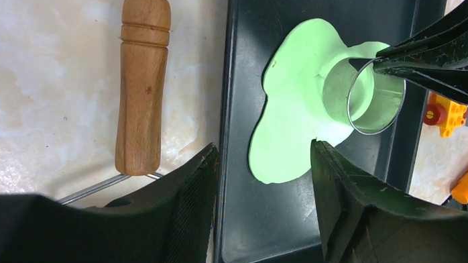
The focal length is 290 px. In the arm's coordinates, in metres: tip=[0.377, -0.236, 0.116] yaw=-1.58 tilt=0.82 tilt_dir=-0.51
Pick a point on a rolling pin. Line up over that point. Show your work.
Rolling pin: at (146, 13)
Spot straight below the gripper: (221, 120)
Offset right in the picture ≈ -0.049 m
Offset up in the picture ≈ 0.072 m
Picture right, in the arm's axes = (cos(yaw), sin(yaw)) = (cos(-1.58), sin(-1.58)) = (-0.009, -1.000)
Picture up, in the arm's axes = (-sin(yaw), cos(yaw)) = (1.000, -0.009)
Move = offset right * picture right + offset up * picture up = -0.049 * (-0.009, -1.000) + 0.072 * (1.000, -0.009) = (0.072, 0.048) m
Goal = tip + move = (0.377, -0.236) + (0.072, 0.048) = (0.449, -0.188) m
Distance to move = sqrt(0.072^2 + 0.048^2) = 0.087 m
Lined up already (within 0.02 m)? 0.087 >= 0.02, so no
